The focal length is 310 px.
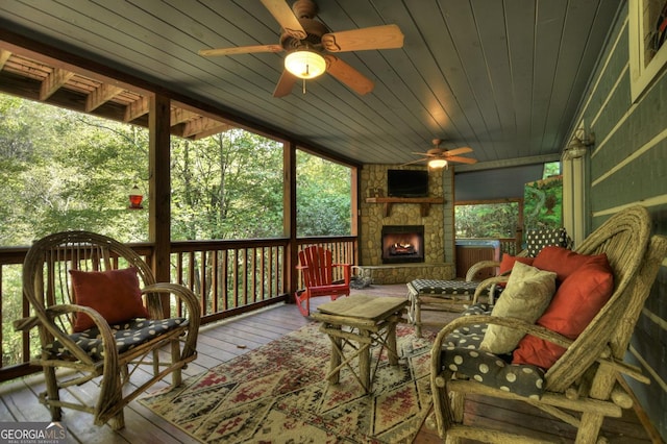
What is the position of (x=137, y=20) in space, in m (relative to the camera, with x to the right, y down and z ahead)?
(-1.26, -1.30, 1.99)

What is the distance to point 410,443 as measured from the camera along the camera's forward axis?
4.82 ft

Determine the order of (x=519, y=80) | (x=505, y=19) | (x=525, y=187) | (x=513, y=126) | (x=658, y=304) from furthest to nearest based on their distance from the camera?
(x=525, y=187) → (x=513, y=126) → (x=519, y=80) → (x=505, y=19) → (x=658, y=304)

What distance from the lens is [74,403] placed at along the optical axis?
65.9 inches

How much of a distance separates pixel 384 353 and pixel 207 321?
6.30 feet

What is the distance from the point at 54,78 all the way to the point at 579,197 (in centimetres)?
520

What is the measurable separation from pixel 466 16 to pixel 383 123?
2076 mm

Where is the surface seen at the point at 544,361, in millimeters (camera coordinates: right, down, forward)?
(824, 543, 1207)

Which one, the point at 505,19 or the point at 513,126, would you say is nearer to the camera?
the point at 505,19

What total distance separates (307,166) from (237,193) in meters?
2.65

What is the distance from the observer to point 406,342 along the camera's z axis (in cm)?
279

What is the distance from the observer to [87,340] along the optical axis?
1.62 m

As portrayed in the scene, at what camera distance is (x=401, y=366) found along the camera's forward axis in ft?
7.52

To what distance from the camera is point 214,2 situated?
6.00 feet

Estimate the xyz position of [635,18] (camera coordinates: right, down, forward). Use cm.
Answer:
(153, -103, 156)

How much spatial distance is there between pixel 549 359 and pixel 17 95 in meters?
4.61

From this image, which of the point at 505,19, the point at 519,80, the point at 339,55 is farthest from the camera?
the point at 519,80

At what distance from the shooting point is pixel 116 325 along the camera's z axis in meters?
1.88

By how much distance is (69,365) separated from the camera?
1526mm

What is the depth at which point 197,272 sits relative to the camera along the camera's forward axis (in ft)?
26.3

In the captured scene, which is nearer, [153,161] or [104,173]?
[153,161]

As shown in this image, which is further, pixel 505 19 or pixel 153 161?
pixel 153 161

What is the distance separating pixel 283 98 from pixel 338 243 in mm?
3154
